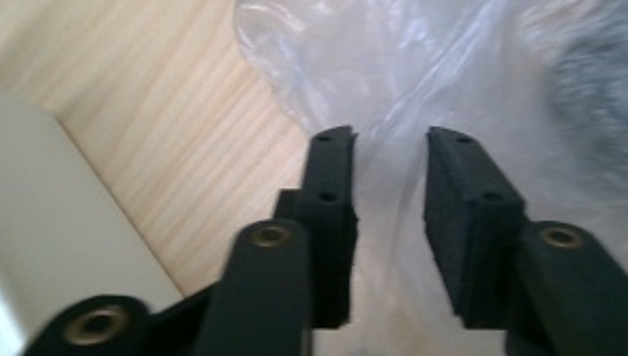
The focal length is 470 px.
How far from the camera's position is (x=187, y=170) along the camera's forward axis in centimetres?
19.2

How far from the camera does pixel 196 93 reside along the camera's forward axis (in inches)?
7.81

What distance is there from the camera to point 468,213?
7.7 centimetres

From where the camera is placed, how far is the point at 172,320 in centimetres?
6.9

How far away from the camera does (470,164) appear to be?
89 millimetres

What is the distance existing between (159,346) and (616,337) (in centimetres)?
5.8

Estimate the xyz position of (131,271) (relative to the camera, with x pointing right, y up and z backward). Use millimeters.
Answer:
(-59, -31, -160)

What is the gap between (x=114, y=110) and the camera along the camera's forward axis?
8.41 inches

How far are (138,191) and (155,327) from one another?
144mm

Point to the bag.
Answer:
[461,39]

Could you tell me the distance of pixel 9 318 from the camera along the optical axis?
9.7cm

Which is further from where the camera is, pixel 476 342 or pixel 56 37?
pixel 56 37

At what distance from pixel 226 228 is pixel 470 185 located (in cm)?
11.7

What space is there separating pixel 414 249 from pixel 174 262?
9.4cm

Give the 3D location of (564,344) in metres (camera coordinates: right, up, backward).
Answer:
(0.031, -0.021, -0.055)

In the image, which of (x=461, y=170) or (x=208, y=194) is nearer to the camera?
(x=461, y=170)

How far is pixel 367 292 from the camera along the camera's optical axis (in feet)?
0.504

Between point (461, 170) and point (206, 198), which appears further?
point (206, 198)
